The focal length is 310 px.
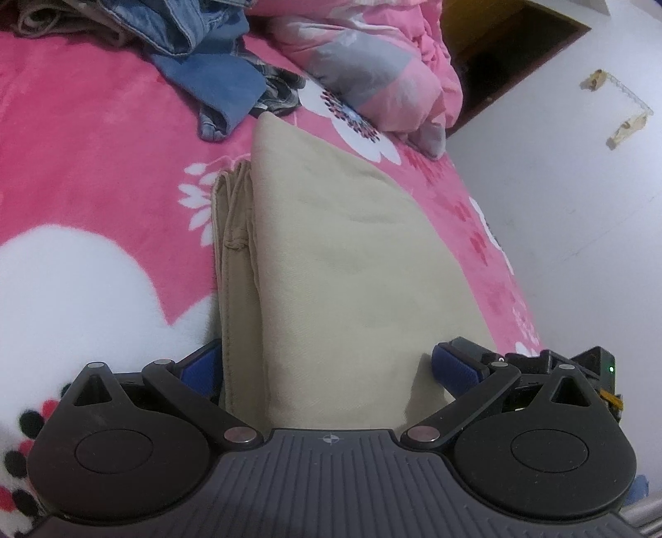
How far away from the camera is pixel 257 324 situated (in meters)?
0.125

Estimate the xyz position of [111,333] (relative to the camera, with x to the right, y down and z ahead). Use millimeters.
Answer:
(-91, 25, 101)

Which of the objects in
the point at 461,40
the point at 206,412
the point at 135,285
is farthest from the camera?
the point at 461,40

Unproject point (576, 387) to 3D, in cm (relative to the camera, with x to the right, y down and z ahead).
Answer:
(7.6, 3.6, 6.9)

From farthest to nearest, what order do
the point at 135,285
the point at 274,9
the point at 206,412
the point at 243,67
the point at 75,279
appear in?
the point at 274,9 → the point at 243,67 → the point at 135,285 → the point at 75,279 → the point at 206,412

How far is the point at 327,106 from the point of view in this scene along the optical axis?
1.405ft

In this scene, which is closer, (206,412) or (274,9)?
(206,412)

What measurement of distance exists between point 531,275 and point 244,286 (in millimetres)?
1590

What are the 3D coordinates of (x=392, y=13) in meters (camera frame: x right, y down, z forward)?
(0.129, -0.562, 0.485)

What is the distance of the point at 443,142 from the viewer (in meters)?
0.692

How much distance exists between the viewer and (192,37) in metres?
0.212

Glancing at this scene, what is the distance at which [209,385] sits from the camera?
109 mm

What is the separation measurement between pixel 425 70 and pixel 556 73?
1875 mm

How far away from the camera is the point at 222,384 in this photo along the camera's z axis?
0.119 m

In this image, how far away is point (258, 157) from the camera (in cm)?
15.9

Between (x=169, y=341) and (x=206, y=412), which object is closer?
(x=206, y=412)

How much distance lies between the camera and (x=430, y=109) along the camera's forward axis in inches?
20.53

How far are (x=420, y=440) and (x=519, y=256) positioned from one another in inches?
65.41

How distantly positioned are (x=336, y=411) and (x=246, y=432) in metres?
0.055

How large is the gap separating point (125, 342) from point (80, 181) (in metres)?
0.092

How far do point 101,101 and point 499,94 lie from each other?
2366 millimetres

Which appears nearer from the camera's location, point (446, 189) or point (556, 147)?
point (446, 189)

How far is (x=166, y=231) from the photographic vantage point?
0.145 m
